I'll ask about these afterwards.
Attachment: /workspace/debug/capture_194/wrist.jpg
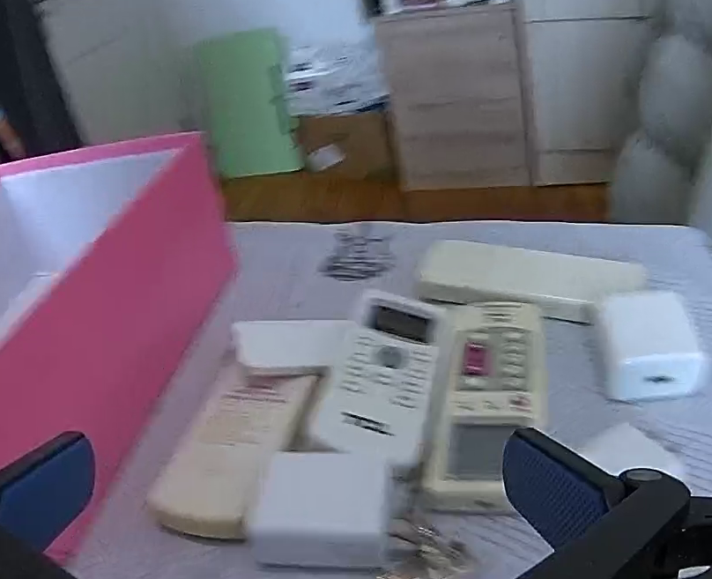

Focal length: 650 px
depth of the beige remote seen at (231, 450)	12.4 inches
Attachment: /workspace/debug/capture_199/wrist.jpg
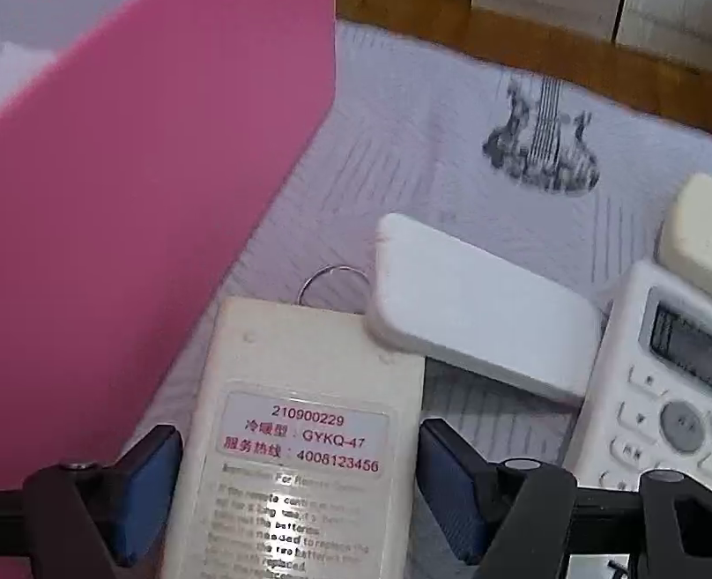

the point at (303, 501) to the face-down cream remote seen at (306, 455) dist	0.4 inches
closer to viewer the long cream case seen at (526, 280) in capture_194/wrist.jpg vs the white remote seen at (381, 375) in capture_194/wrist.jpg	the white remote
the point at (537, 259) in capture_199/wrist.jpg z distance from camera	9.4 inches
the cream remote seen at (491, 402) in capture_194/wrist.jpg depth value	12.7 inches
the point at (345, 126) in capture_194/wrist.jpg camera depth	89.4 inches
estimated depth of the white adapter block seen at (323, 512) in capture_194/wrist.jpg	10.4 inches
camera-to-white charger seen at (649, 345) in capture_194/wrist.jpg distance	12.6 inches
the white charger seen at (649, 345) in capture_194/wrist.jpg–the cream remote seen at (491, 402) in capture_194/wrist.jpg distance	3.6 inches
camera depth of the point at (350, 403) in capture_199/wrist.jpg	5.5 inches
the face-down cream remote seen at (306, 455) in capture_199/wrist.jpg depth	5.2 inches
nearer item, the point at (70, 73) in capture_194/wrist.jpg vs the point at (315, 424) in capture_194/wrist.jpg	the point at (315, 424) in capture_194/wrist.jpg
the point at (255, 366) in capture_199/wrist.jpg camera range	5.6 inches
